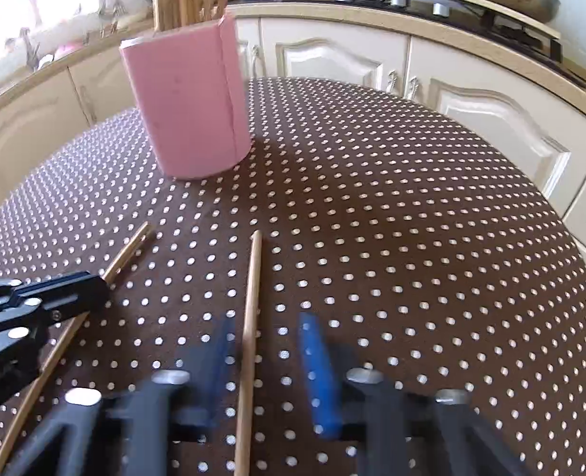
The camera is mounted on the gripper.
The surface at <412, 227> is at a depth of 6.8 inches.
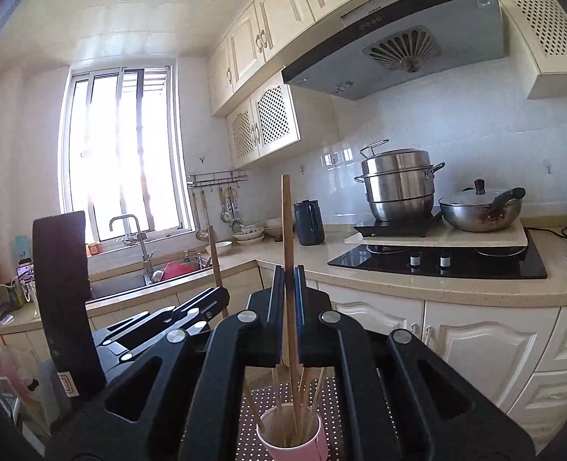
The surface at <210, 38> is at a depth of 48.2 inches.
